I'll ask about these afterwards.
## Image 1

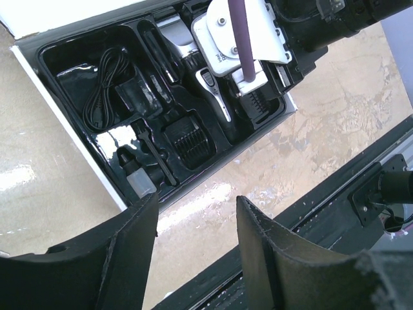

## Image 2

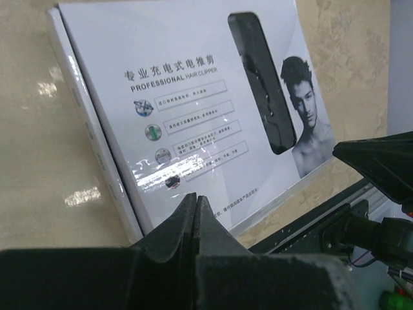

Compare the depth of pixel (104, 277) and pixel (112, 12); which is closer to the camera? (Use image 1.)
Pixel (104, 277).

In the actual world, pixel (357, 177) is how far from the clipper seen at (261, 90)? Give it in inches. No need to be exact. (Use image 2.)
18 inches.

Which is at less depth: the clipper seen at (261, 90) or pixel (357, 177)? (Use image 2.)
The clipper seen at (261, 90).

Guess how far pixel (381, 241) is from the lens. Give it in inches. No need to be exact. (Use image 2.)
19 inches.

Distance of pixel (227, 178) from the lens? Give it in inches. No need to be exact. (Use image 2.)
9 inches.

